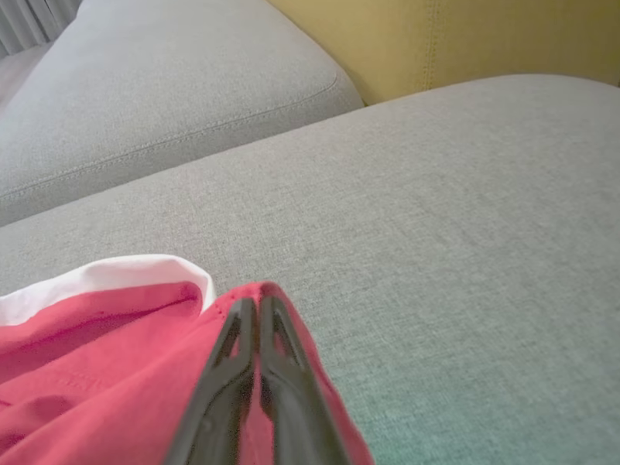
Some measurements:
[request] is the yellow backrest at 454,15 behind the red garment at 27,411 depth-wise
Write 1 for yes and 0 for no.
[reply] 1
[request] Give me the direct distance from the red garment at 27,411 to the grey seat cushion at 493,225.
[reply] 220 mm
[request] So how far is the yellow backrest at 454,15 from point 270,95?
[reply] 203 mm
